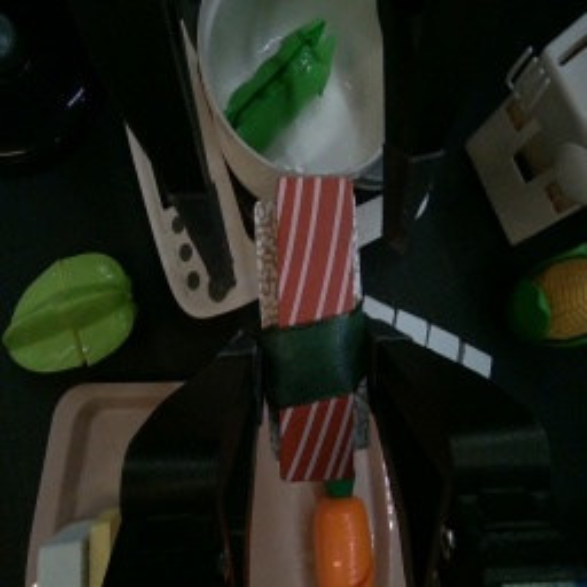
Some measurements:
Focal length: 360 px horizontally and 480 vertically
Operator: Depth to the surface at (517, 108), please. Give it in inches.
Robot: 9.3 in
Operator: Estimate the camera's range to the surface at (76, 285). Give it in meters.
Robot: 0.202 m
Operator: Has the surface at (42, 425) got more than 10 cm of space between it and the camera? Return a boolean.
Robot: true
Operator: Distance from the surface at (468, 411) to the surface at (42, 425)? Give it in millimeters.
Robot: 246 mm
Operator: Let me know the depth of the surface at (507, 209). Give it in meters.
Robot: 0.273 m
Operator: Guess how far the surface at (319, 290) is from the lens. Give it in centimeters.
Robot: 11.4 cm
